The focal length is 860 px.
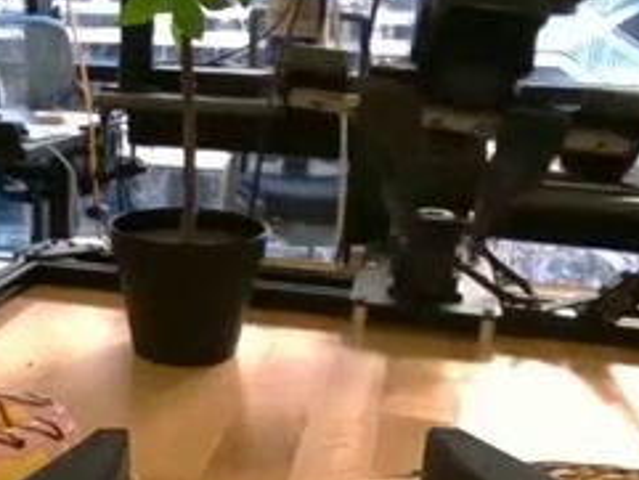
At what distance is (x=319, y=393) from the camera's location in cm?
57.2

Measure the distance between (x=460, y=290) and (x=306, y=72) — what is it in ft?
1.202

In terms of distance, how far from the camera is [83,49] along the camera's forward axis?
9.263 feet

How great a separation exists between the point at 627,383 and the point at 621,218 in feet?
1.319

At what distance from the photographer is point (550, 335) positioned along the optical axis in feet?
2.356

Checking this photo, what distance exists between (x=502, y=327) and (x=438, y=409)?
0.179 metres

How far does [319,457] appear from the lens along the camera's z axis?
18.99 inches

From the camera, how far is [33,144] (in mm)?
1867

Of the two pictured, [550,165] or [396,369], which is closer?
[550,165]

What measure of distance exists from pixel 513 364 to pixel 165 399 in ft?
0.877

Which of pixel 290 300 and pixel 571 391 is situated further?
pixel 290 300

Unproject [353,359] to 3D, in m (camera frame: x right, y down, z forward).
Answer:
(0.024, 0.089, 0.639)

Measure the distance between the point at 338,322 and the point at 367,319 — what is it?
0.025 m

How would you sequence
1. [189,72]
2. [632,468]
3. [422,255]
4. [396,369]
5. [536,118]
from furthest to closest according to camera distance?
[422,255] → [396,369] → [189,72] → [632,468] → [536,118]

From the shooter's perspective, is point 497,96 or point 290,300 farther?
point 290,300

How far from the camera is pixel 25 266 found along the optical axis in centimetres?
75.5

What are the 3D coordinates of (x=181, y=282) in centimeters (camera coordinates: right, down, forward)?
(-9.1, 2.8, 55.7)

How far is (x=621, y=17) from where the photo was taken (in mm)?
3059

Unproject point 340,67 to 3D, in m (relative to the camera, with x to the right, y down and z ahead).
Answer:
(0.009, -0.084, 0.436)

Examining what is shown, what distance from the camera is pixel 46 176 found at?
2.034 m

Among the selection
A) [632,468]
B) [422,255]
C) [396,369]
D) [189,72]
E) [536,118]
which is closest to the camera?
[536,118]

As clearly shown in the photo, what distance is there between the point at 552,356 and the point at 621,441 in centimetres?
14.5

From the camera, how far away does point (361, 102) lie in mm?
435
